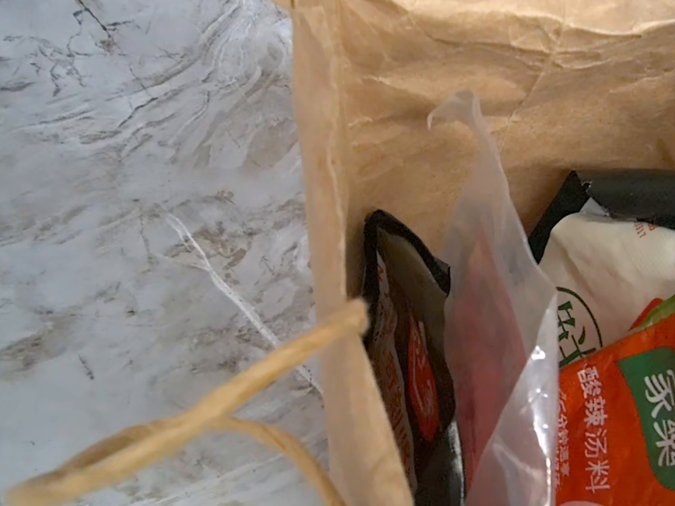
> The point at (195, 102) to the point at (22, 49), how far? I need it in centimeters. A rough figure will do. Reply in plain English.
The straight-line distance between the point at (195, 102) and the point at (22, 49) is 12 cm.
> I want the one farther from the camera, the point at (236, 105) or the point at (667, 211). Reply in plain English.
When the point at (236, 105) and the point at (667, 211) are compared by camera distance, the farther is the point at (236, 105).
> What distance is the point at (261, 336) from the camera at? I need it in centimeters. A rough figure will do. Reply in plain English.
Looking through the camera, the point at (261, 336) is about 37 cm away.
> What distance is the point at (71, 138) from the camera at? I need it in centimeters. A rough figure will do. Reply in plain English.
The point at (71, 138) appears at a camera distance of 43 cm.
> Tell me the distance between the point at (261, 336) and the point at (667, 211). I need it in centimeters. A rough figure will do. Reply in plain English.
The straight-line distance between the point at (261, 336) and the point at (667, 211) is 27 cm.
